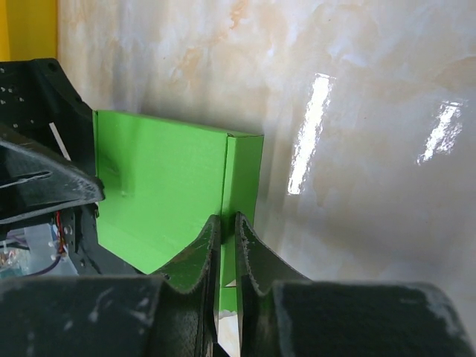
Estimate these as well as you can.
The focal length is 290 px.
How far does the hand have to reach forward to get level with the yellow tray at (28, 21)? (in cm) The yellow tray at (28, 21) is 27.4 centimetres ahead.
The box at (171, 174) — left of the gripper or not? Yes.
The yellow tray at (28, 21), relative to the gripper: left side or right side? Left, judging by the image.
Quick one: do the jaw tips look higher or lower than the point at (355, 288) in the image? In the image, the jaw tips appear higher than the point at (355, 288).
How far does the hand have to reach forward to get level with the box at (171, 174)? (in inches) Still 1.1 inches.
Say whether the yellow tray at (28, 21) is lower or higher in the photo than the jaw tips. The yellow tray at (28, 21) is higher in the photo.
